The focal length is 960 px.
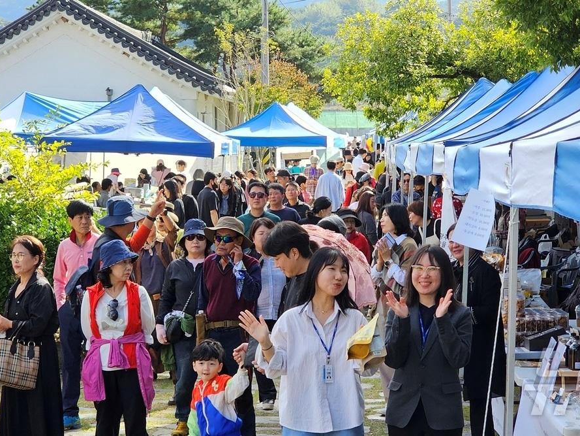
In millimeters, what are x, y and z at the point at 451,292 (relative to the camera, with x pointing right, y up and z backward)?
(855, -393, -5029)

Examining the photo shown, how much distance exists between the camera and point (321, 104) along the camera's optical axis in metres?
51.0

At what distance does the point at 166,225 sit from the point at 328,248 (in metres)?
4.62

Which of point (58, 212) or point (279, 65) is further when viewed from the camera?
point (279, 65)

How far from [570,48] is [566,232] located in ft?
14.0

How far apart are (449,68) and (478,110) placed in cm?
740

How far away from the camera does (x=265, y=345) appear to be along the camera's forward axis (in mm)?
4829

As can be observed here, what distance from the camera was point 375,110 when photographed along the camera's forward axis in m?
22.5

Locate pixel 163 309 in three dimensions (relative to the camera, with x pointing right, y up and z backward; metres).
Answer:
(-0.98, -0.71, -7.47)

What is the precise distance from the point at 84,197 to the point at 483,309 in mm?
5750

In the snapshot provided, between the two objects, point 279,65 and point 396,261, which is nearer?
point 396,261

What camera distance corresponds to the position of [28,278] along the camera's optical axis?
6.76 m

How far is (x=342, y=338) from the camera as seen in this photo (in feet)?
16.2

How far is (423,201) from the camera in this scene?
11983 millimetres

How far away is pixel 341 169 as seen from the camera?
2543 centimetres

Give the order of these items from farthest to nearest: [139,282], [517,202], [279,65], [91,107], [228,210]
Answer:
[279,65]
[91,107]
[228,210]
[139,282]
[517,202]

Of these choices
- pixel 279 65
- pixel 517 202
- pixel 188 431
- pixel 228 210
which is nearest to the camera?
pixel 517 202

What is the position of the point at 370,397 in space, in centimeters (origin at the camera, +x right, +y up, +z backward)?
(78, -174, -929)

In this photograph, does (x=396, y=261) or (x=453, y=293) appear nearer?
(x=453, y=293)

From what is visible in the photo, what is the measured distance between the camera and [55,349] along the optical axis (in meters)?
6.94

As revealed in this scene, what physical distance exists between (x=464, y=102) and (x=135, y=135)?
586cm

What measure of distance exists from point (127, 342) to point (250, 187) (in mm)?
3179

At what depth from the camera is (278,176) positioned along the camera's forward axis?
1693 cm
